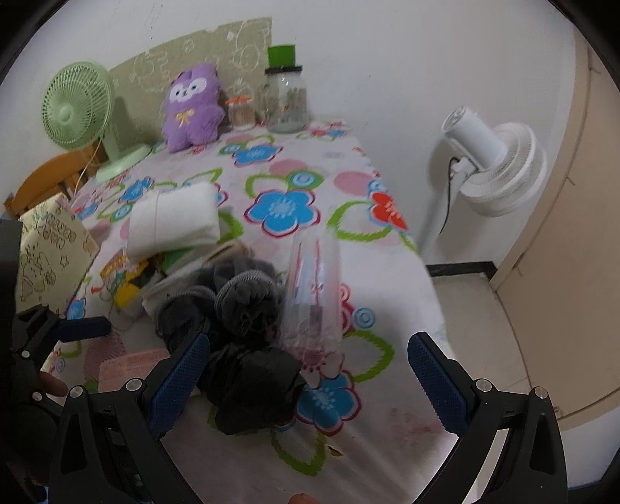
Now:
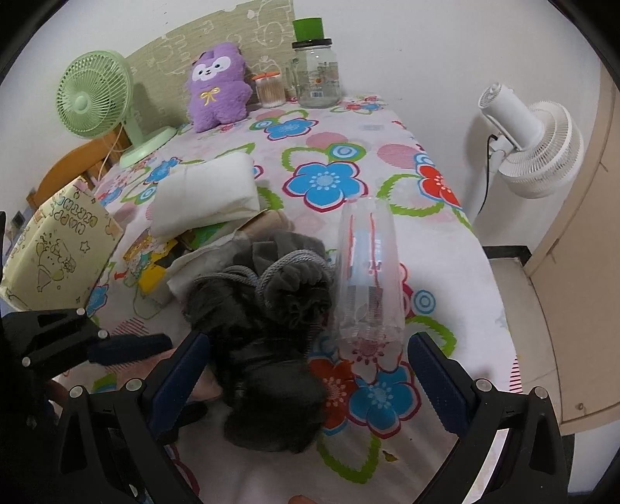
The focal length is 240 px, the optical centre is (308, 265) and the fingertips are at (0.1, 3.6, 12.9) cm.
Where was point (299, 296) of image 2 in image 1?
[249, 308]
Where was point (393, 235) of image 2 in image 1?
[337, 259]
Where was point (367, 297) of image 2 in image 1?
[308, 314]
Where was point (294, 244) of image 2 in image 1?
[248, 266]
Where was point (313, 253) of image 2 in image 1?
[262, 273]
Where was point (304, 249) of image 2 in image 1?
[256, 269]
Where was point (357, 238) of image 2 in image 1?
[304, 262]
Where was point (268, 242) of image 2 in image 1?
[227, 265]
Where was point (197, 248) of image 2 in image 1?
[166, 271]
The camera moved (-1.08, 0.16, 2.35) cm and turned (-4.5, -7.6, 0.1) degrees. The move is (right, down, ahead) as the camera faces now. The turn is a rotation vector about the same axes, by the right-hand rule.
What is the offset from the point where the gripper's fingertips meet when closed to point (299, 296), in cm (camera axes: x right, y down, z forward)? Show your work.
In image 1: (249, 308)
Lens distortion: too large to triangulate
Depth ~ 11.5 cm
Right of the camera = (x - centre x) * depth / focal length = (299 - 308) * 11.5 / 240 = -0.4 cm
Down from the camera = (y - centre y) * depth / focal length = (296 - 265) * 11.5 / 240 = 1.5 cm
From the fingertips = (right, down, depth) - fingertips = (-0.4, 1.5, 11.5) - (0.1, 3.6, 12.9) = (-0.5, -2.1, -1.4) cm
Between the fingers? no
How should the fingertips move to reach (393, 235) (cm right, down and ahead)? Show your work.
In image 1: (337, 259)
Lens distortion: too large to triangulate
Depth ~ 14.0 cm
Right of the camera ~ 5.2 cm
Down from the camera ~ -1.9 cm
From the fingertips = (right, down, depth) - fingertips = (5.2, -1.9, 14.0) - (0.1, 3.6, 12.9) = (5.1, -5.5, 1.1) cm
Between the fingers? no
